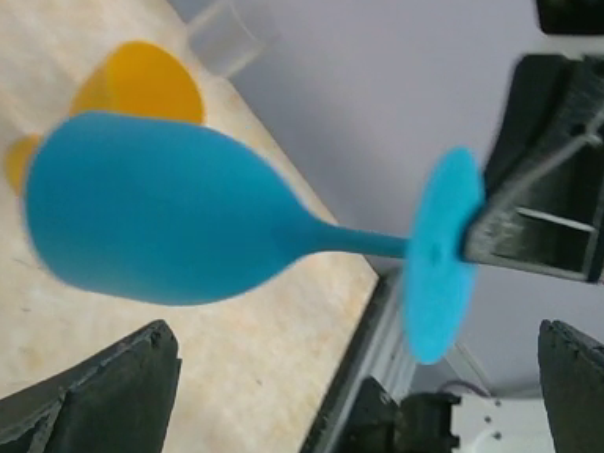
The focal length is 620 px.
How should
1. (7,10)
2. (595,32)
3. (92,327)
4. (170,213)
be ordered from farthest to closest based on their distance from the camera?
1. (7,10)
2. (92,327)
3. (595,32)
4. (170,213)

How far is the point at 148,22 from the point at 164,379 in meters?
0.658

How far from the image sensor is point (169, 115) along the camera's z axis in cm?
48.6

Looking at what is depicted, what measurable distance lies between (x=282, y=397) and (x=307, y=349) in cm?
7.3

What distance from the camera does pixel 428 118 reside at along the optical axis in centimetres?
78.1

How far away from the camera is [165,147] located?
23.4 cm

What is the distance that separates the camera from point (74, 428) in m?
0.098

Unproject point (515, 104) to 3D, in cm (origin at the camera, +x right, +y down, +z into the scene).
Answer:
(9.8, -5.6, 27.7)

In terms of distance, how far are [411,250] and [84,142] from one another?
0.139 meters

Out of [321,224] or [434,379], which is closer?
[321,224]

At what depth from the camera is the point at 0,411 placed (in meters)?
0.093

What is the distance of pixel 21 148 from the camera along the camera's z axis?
554 millimetres

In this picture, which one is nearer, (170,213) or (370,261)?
(170,213)

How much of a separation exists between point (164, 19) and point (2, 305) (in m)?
0.401

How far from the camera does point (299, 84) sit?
82.5 cm

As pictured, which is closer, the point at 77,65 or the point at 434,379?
the point at 77,65

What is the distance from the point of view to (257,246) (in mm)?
225

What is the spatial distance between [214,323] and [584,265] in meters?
0.443

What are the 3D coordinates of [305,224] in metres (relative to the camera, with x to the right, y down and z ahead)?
(0.002, -0.001, 0.228)

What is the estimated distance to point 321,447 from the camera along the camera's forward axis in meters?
0.675

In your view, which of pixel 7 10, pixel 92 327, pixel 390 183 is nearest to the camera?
pixel 92 327

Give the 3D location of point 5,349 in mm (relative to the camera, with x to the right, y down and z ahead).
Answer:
(-226, 95, 484)

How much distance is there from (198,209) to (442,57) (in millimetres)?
581
